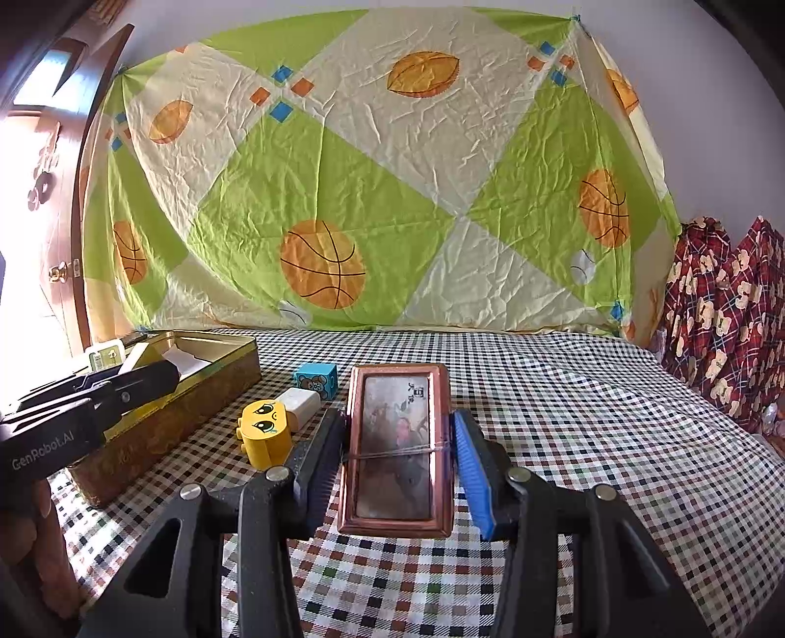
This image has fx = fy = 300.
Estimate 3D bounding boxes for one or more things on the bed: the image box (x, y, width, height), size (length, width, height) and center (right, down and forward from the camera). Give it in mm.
- gold rectangular box: [337, 363, 117, 175]; [53, 42, 103]; [2, 79, 114] mm

